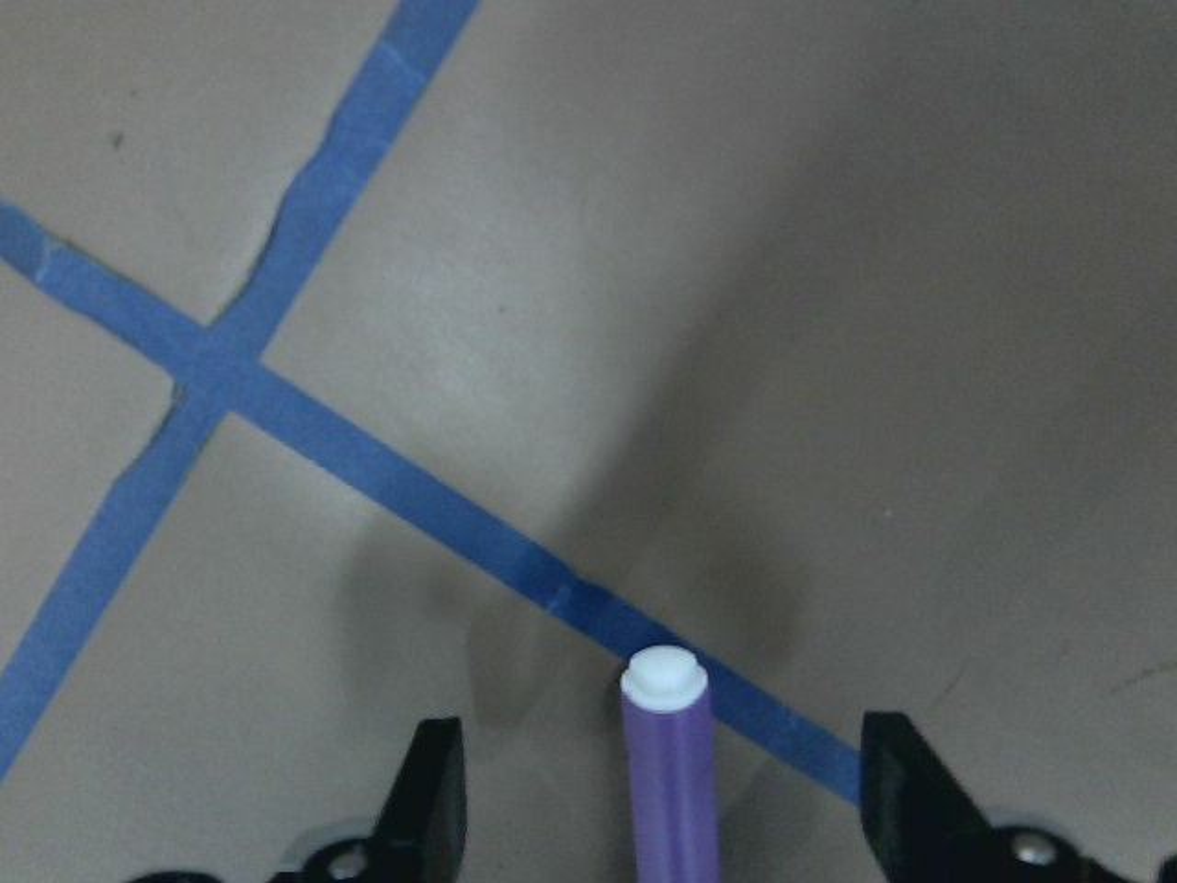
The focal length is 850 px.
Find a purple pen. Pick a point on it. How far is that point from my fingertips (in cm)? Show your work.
Where the fingertips would meet: at (659, 750), depth: about 16.0 cm
Purple pen: at (664, 681), depth: about 14.8 cm
Forward = object depth - fingertip depth = 14.8 - 16.0 = -1.2 cm
Right of the fingertips: about 0.0 cm
Down from the fingertips: about -1.6 cm
Total distance = sqrt(forward^2 + right^2 + down^2) = sqrt((-1.2)^2 + 0.0^2 + (-1.6)^2) = 2.0 cm
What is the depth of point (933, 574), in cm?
15.5
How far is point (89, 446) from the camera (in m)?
0.146
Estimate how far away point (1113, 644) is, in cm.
15.9
